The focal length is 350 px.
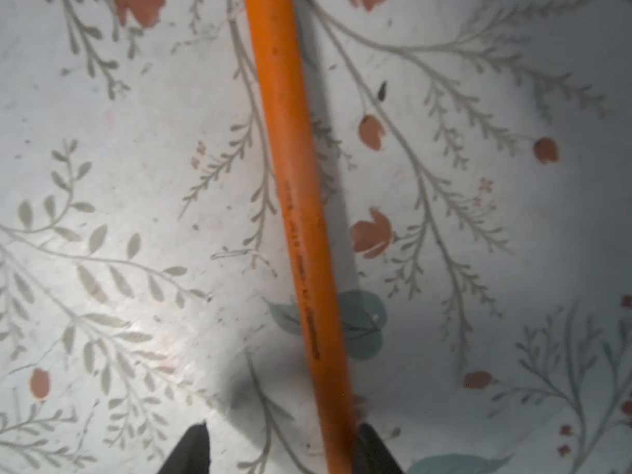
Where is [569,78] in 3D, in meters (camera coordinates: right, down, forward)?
(0.060, -0.035, 0.092)

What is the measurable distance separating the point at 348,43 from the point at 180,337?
85mm

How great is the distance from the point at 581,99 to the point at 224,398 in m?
0.120

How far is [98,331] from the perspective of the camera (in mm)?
94

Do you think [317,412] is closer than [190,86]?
No

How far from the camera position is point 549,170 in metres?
0.096

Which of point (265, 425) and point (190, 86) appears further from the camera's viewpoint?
point (265, 425)

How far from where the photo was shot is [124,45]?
80 mm

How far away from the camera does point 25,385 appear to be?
9.5 cm

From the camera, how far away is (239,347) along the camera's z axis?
0.098 meters

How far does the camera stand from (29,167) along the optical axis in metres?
0.084

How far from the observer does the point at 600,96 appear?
9.4 cm

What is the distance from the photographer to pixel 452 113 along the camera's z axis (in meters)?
0.091

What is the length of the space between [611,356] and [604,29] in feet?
0.268

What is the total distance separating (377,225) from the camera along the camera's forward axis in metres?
0.095

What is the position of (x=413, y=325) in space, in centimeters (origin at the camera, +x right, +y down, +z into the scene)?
(2.7, 2.4, 10.2)

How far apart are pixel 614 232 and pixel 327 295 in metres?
0.078

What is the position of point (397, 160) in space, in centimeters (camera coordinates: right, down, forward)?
(2.0, -1.8, 9.2)

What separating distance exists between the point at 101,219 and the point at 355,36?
3.05 inches
